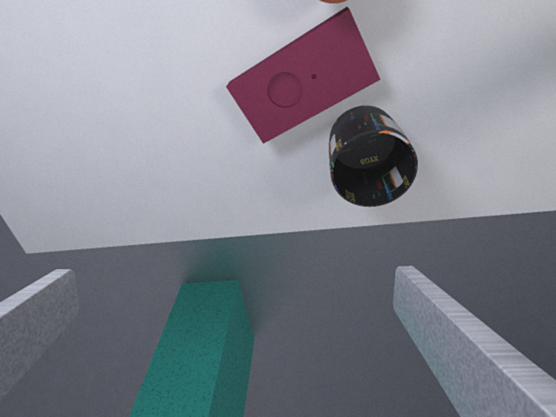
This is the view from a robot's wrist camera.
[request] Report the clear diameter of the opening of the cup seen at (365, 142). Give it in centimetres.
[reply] Approximately 7.5 centimetres.
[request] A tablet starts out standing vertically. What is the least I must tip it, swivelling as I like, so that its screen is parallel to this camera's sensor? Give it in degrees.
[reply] Approximately 57°.
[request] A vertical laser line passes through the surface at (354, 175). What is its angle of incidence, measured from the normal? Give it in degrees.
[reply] Approximately 86°.
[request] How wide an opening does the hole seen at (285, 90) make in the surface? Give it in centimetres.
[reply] Approximately 3.5 centimetres.
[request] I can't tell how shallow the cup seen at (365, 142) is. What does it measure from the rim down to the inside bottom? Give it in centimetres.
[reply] Approximately 7.4 centimetres.
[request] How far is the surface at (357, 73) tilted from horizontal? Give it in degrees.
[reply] Approximately 0°.
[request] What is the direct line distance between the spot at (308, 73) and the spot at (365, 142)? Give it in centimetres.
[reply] Approximately 10.1 centimetres.
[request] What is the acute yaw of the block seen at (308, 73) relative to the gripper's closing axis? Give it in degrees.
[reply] Approximately 32°.
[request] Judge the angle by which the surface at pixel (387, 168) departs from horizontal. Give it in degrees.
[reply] Approximately 87°.
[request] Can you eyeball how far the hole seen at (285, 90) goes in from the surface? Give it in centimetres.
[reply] Approximately 0.5 centimetres.
